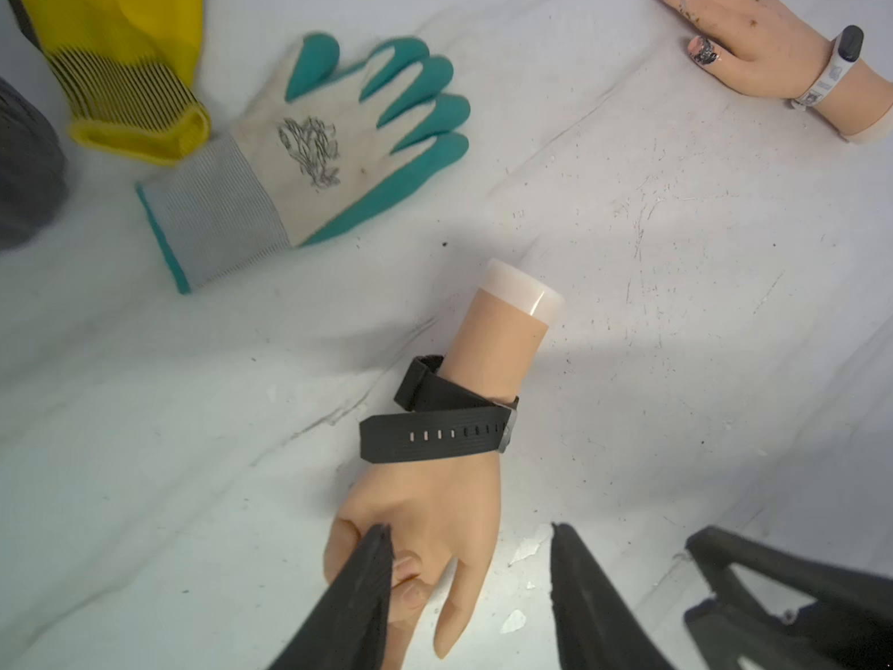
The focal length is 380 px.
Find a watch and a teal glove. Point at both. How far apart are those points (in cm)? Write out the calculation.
Watch: pixel (452, 423), depth ~ 19.1 cm
Teal glove: pixel (338, 142), depth ~ 25.6 cm
Offset across the image ~ 17.9 cm
Depth offset = 25.6 - 19.1 = 6.5 cm
Total distance = sqrt(offset across the image**2 + depth offset**2) = sqrt(17.9**2 + 6.5**2) = 19.0 cm
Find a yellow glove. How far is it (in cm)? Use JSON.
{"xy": [118, 43], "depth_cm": 23.5}
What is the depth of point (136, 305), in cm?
23.3
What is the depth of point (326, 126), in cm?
25.4
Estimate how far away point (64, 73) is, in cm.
20.5
